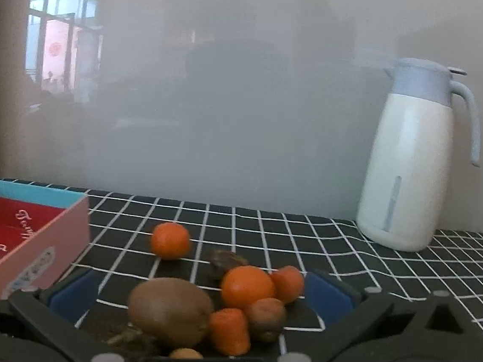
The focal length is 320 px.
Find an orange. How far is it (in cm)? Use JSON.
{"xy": [243, 284], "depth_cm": 23.5}
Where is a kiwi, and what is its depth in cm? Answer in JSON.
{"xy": [170, 309], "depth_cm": 19.0}
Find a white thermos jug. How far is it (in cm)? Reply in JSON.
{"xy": [408, 169], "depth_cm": 34.8}
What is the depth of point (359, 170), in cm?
47.5
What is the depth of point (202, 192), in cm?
51.2
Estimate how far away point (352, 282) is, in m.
0.30
